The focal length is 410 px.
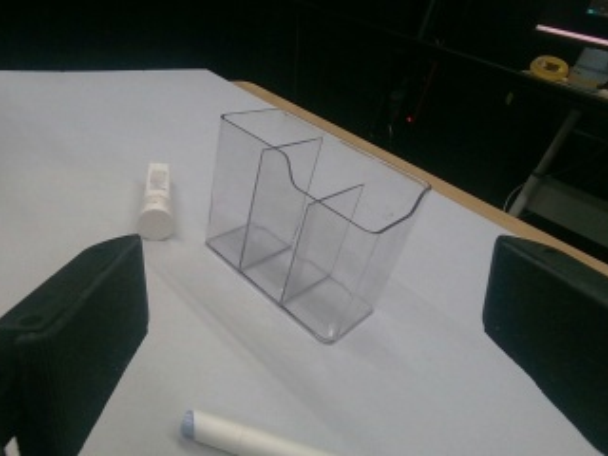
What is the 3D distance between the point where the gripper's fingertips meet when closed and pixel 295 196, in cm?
12.8

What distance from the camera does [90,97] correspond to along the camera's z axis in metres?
0.498

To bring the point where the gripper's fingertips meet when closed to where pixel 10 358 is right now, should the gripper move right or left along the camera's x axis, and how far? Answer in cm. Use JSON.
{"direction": "left", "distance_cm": 4.1}

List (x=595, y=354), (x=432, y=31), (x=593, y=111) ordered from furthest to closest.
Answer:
(x=432, y=31), (x=593, y=111), (x=595, y=354)

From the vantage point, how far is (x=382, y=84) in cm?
165.8

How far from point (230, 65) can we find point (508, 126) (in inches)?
45.16

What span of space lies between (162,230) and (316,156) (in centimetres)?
12.5

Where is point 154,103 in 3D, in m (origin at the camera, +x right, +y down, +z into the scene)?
(-0.200, -0.167, 0.538)

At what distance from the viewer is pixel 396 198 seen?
26.6 cm

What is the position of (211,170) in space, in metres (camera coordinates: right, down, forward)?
(-0.096, -0.060, 0.420)

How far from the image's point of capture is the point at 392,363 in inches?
10.35

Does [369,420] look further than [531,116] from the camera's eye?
No

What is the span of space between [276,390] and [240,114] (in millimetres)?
173

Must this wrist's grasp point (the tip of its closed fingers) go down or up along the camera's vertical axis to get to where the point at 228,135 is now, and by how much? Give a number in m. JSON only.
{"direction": "up", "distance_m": 0.065}

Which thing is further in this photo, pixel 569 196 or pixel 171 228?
pixel 569 196

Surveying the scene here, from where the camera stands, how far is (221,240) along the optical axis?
29.7cm

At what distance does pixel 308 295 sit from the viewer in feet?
0.837

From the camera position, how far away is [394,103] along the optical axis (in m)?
2.067

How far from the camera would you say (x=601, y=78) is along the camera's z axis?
1.119 m

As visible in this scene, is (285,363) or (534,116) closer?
(285,363)

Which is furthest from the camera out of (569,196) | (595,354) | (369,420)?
(569,196)

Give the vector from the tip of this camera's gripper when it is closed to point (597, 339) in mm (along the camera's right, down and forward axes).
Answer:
(49, 12, -41)

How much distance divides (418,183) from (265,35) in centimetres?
137.4

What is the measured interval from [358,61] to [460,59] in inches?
20.84

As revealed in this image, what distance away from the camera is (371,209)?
27.8 cm

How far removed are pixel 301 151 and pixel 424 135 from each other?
80.88 inches

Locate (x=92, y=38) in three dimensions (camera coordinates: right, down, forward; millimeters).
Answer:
(-537, -479, 1000)
